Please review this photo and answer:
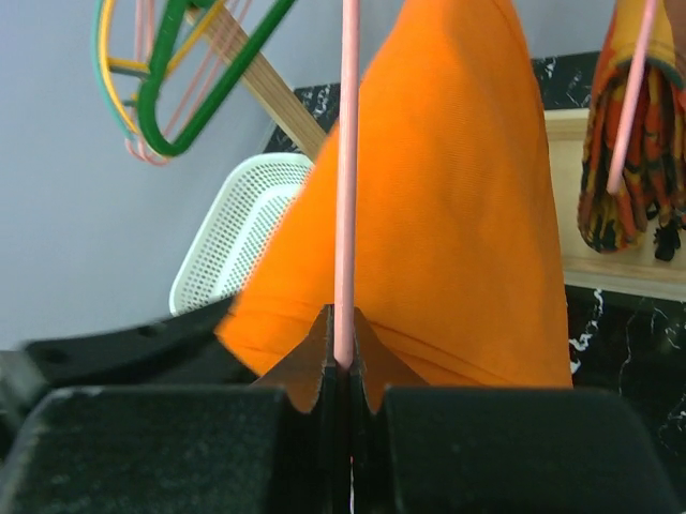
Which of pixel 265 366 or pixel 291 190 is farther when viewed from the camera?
pixel 291 190

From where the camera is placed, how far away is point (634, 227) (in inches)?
14.41

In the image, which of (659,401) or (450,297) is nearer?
(450,297)

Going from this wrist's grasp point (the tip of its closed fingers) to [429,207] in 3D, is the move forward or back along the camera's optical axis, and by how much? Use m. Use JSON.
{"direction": "forward", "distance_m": 0.027}

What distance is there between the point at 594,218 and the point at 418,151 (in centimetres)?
27.6

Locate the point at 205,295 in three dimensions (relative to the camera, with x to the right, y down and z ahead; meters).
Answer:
(-0.280, 0.066, 0.827)

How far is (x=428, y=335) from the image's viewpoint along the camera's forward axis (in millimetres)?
163

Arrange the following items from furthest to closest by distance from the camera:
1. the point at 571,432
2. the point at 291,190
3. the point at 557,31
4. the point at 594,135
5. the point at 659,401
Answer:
the point at 291,190, the point at 557,31, the point at 659,401, the point at 594,135, the point at 571,432

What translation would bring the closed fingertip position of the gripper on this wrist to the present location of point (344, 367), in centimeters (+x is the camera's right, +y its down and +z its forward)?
(0.1, 0.4, -5.7)

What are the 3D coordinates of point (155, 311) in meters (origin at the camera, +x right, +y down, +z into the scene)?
(-0.421, 0.109, 0.920)

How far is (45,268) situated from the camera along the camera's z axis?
0.742 metres

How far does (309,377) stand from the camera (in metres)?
0.084

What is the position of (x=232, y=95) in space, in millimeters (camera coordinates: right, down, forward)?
(-274, -395, 993)

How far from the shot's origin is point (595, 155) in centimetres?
31.6

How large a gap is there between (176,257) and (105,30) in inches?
24.59

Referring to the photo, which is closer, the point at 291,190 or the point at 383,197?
the point at 383,197

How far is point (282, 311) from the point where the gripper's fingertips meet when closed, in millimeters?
24

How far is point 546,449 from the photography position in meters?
0.031

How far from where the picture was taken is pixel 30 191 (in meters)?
0.708

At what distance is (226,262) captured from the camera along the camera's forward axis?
856 mm

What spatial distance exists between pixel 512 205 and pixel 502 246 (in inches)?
0.92

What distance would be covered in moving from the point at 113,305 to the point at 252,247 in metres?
0.307

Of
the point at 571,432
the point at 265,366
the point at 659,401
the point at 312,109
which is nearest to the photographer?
the point at 571,432

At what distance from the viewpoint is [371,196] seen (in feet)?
0.562

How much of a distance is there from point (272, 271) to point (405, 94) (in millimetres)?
100

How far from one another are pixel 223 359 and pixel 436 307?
0.085m

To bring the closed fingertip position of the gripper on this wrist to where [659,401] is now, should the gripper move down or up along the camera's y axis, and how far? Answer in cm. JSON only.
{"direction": "down", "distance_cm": 12.7}
